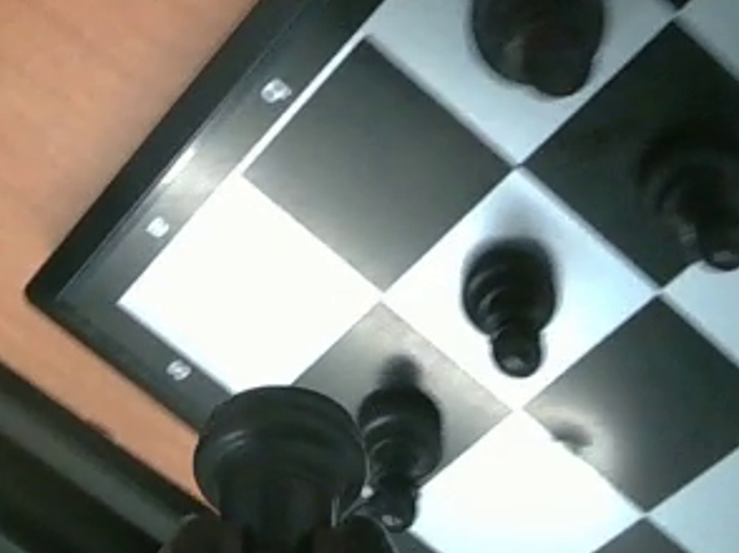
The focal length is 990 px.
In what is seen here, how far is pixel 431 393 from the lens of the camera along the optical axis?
0.572ft

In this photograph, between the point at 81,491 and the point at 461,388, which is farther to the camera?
the point at 81,491

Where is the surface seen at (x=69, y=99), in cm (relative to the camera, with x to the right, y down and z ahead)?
(-5.4, -3.2, 17.2)

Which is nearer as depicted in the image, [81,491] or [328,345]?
[328,345]

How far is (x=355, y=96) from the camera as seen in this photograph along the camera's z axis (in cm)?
15.2

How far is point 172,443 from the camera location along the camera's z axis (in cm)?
20.2

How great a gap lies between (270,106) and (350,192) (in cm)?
1.9

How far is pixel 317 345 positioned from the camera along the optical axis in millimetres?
172

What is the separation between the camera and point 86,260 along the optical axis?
6.58 inches

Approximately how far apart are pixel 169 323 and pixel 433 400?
48 millimetres

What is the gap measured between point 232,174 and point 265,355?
0.034 metres

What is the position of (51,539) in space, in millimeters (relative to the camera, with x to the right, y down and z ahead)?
(-75, 62, 228)

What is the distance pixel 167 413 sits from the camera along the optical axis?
0.198 metres

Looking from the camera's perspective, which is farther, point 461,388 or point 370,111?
point 461,388

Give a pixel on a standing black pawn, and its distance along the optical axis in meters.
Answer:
(398, 433), 0.171 meters

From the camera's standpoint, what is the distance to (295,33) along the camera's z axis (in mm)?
148

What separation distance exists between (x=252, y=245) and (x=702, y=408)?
0.080 metres

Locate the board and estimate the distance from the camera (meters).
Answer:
[335, 134], 0.154 meters

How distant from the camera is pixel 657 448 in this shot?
0.578ft
